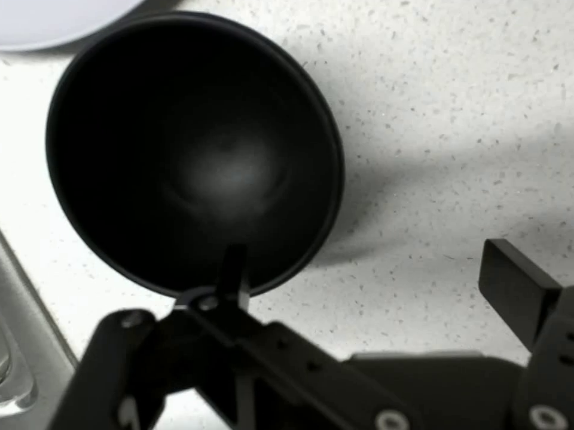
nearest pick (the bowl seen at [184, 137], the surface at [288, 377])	the surface at [288, 377]
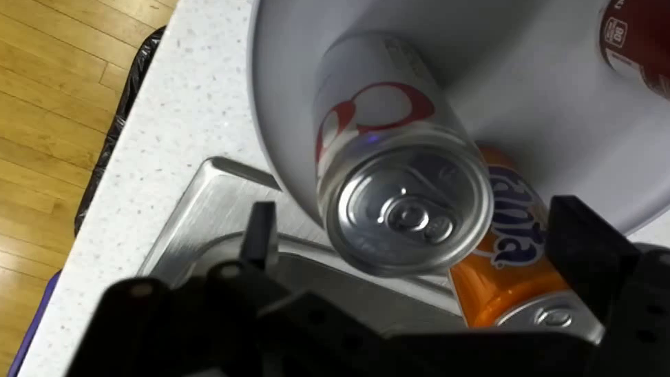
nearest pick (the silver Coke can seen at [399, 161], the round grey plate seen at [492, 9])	the silver Coke can
